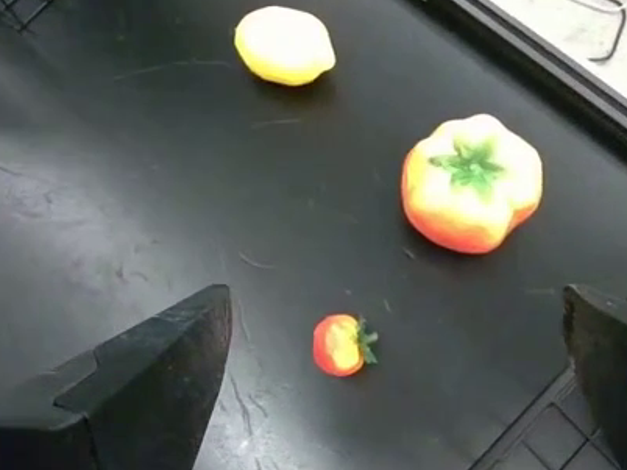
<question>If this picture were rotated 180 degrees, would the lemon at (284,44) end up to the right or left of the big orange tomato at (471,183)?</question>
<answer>right</answer>
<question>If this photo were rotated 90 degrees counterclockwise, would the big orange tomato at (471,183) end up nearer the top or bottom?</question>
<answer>top</answer>
